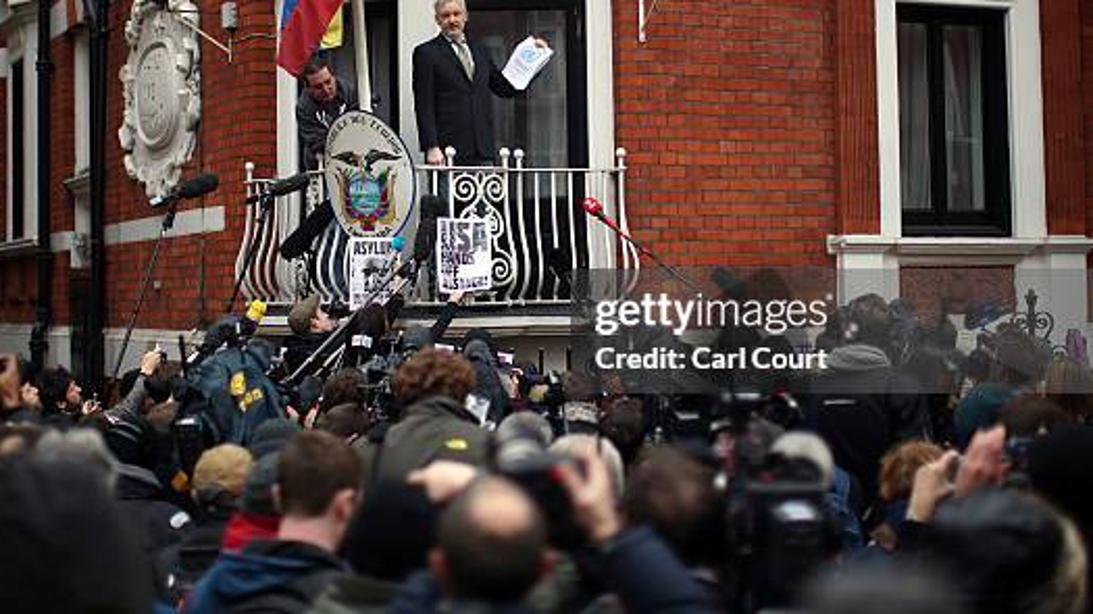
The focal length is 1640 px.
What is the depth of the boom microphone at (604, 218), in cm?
1011.7
